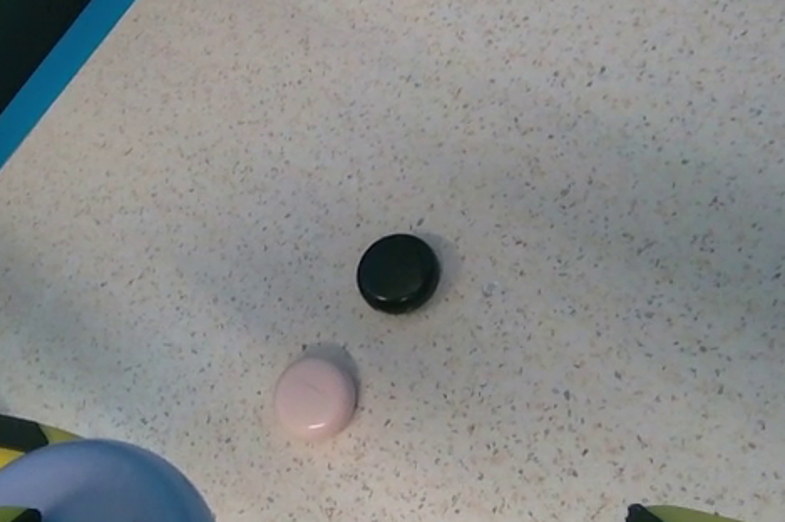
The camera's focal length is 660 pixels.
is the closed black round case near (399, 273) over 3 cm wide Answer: Yep.
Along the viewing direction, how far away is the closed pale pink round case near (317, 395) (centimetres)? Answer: 37.0 cm.
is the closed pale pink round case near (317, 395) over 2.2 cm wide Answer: Yep.
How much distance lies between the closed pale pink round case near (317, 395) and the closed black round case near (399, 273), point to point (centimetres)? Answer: 8.4 cm.
